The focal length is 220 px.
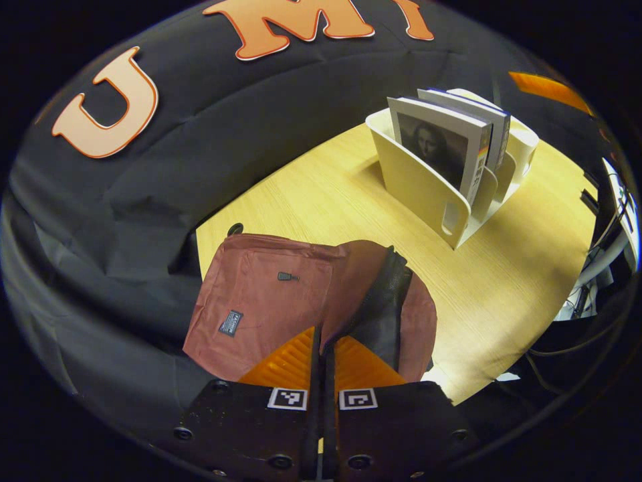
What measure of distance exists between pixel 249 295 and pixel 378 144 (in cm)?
38.2

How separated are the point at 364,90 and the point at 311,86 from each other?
18.6 centimetres

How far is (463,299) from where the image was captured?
30.6 centimetres

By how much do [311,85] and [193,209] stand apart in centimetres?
51.9

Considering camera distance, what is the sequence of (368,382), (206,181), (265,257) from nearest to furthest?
(368,382), (265,257), (206,181)

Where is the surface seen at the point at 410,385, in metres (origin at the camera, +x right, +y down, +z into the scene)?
(0.037, 0.066, 0.062)

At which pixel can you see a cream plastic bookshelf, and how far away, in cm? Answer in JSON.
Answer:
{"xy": [425, 181], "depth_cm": 30.6}

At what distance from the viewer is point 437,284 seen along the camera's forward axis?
0.336m

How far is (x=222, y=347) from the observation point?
0.287 meters

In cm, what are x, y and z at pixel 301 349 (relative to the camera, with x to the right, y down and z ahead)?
(-1.1, 6.8, 10.4)

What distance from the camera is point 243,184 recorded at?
0.590m

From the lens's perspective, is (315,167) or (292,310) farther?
(315,167)

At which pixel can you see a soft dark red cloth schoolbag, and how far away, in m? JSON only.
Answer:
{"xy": [265, 302], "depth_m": 0.330}

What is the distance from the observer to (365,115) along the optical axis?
23.06 inches

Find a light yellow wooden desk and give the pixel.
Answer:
(512, 281)

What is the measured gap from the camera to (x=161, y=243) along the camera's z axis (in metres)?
0.550

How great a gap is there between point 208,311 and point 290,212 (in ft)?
1.078

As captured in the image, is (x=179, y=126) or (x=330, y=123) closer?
(x=179, y=126)

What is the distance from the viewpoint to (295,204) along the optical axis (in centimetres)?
54.1

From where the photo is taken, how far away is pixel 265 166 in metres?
0.580
